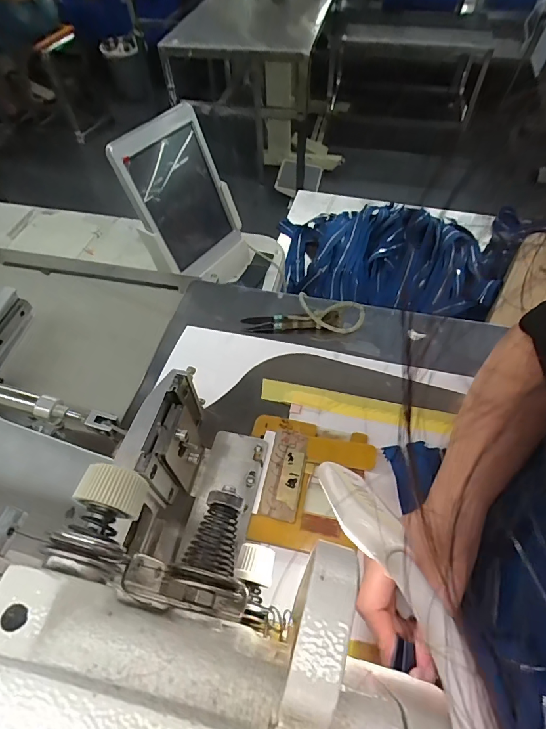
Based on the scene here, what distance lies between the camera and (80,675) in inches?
3.29

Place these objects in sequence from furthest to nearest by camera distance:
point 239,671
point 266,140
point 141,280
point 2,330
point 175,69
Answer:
1. point 266,140
2. point 175,69
3. point 141,280
4. point 2,330
5. point 239,671

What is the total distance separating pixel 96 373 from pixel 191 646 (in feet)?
1.307

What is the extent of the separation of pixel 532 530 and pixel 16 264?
2.231ft

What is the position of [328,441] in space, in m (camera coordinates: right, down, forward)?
(0.052, 0.072, 0.370)

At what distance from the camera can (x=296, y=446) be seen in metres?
0.373

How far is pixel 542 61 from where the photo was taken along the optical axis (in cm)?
133.8

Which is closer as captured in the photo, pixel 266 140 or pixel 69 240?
pixel 69 240

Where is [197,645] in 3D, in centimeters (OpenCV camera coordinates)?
(-1.8, 6.7, 9.5)

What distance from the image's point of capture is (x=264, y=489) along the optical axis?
0.353m

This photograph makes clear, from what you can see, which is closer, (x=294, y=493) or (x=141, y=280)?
(x=294, y=493)

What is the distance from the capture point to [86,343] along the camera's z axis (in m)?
0.463

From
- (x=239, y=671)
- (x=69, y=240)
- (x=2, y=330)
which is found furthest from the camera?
(x=69, y=240)

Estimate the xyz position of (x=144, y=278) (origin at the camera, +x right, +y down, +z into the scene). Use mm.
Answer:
(-174, -117, 538)

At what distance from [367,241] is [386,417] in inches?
20.36

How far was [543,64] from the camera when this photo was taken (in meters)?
1.364

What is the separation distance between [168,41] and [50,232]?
4.165 feet

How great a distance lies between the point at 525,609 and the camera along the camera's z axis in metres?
0.289

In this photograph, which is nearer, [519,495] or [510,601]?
[510,601]

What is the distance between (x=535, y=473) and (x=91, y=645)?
1.248ft

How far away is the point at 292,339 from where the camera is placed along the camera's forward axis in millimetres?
453

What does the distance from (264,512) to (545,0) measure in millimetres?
1710

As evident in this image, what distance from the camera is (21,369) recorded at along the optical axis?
42.5cm
